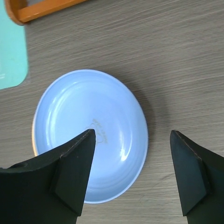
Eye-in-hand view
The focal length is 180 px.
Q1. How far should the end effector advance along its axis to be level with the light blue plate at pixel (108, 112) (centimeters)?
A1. 9.7

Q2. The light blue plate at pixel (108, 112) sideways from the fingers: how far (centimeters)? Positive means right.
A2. -3.8

